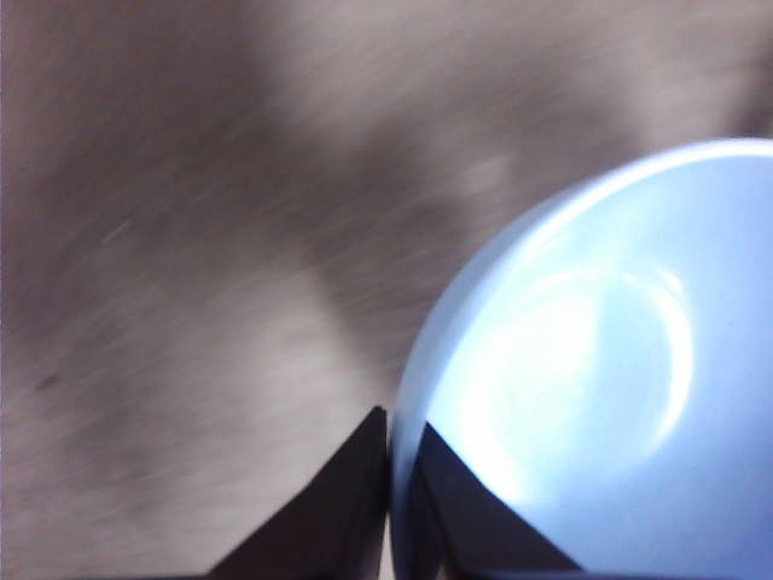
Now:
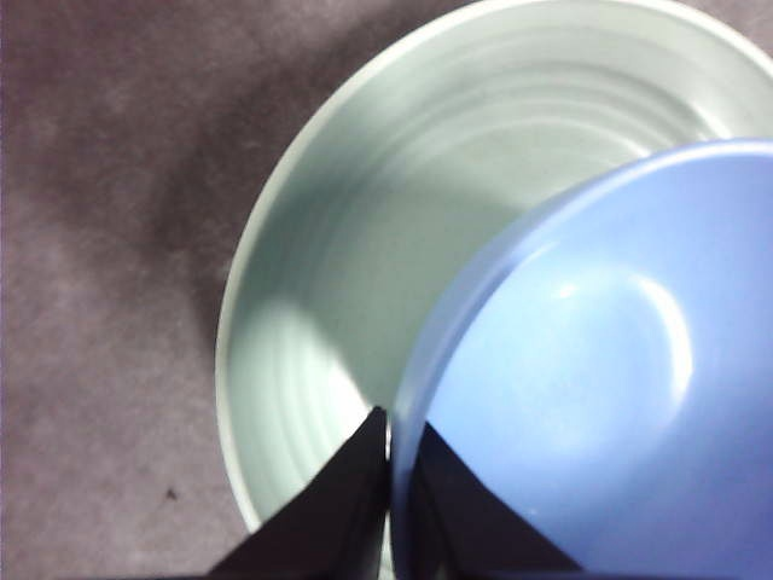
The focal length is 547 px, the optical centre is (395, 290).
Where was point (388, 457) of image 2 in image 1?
on the gripper
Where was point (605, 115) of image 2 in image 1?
out of view
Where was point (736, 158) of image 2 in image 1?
moved
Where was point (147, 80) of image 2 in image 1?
out of view
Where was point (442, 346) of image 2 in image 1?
moved
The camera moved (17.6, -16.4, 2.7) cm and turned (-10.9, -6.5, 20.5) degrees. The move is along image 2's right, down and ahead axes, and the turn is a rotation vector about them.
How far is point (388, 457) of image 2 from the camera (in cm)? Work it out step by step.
Match in image 1: it moves with the camera, so can't triangulate
Depth ~ 10.2 cm
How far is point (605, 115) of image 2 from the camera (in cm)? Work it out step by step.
Match in image 1: out of view, so can't triangulate
Depth ~ 16.7 cm
